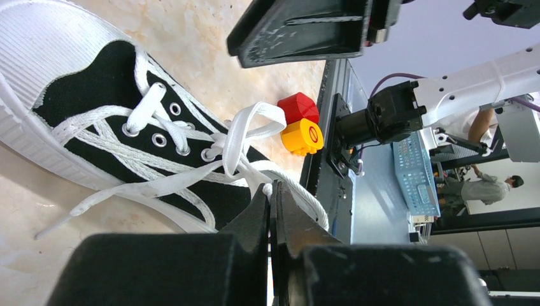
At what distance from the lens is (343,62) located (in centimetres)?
70.8

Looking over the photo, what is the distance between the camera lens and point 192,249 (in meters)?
0.033

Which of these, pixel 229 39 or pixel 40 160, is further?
pixel 229 39

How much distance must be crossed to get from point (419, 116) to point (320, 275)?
1.496 feet

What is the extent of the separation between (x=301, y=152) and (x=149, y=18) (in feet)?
0.771

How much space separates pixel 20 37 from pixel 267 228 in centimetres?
14.0

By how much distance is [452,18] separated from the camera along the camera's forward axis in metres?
0.619

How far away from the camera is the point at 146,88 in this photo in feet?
0.545

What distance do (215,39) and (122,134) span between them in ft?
0.665

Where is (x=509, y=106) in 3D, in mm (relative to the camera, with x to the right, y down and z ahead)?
(792, -158, 918)

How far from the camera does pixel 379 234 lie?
0.588 meters

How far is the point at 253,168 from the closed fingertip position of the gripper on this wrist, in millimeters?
41

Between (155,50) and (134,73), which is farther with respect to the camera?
(155,50)

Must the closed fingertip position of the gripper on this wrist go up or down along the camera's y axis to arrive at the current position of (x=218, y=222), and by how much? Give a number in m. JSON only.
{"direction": "down", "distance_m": 0.024}

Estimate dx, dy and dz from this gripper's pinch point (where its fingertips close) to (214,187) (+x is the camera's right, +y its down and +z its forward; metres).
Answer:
(-0.036, 0.002, 0.016)

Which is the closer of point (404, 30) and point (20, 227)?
point (20, 227)

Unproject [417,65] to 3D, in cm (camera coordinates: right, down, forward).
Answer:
(37.6, -22.9, 71.8)

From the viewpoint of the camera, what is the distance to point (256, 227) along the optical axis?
0.280 feet

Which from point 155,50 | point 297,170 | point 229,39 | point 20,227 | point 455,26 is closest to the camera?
point 20,227

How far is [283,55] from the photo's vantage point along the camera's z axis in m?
0.175

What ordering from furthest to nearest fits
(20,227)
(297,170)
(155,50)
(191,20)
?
(297,170), (191,20), (155,50), (20,227)

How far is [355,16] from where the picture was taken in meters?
0.167

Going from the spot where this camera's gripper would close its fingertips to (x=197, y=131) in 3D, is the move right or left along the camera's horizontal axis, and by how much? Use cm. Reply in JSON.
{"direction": "left", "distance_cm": 4.9}

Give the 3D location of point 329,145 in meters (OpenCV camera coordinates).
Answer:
(0.095, -0.013, 0.475)

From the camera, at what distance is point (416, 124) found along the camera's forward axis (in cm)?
44.0

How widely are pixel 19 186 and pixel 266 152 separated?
0.228 metres

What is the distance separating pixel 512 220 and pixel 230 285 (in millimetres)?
4175
